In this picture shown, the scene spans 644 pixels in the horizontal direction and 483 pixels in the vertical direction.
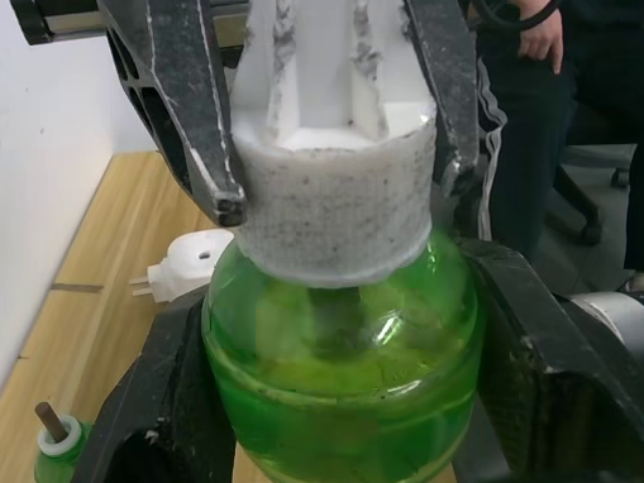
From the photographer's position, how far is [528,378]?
0.063m

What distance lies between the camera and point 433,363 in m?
0.069

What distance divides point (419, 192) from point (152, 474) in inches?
1.91

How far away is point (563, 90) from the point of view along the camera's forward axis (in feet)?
3.016

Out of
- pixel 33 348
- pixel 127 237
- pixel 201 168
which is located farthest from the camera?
pixel 127 237

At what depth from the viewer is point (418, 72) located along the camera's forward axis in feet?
0.197

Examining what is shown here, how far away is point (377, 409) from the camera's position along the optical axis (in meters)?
0.067

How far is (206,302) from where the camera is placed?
77 millimetres

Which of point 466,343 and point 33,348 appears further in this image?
point 33,348

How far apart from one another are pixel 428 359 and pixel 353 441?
15mm

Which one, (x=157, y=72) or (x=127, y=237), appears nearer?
(x=157, y=72)

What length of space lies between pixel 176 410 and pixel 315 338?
2.0cm

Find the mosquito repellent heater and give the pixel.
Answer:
(181, 266)

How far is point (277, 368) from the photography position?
0.068 m

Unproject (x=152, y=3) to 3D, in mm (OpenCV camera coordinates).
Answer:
(-22, -32, 65)

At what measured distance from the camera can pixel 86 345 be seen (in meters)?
0.358

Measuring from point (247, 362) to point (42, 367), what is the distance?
334 mm

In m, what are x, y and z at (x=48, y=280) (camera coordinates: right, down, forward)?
(-0.240, 0.034, 0.424)

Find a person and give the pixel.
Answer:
[580,96]
